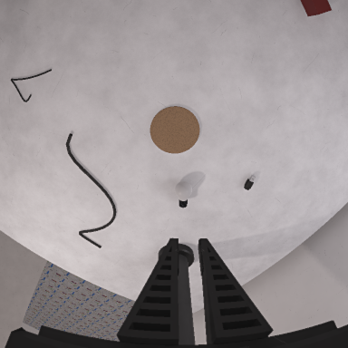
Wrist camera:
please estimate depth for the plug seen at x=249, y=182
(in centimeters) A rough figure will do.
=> Roughly 42 centimeters from the viewpoint.
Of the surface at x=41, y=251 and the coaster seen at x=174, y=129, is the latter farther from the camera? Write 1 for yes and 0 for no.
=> 0
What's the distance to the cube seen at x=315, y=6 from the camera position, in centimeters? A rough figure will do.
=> Estimated at 23 centimeters.
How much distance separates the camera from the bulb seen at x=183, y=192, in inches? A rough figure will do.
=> 16 inches from the camera.
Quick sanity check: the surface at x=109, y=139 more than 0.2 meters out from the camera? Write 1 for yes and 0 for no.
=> 1
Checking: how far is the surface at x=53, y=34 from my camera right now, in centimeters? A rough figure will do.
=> It's roughly 29 centimeters from the lens.
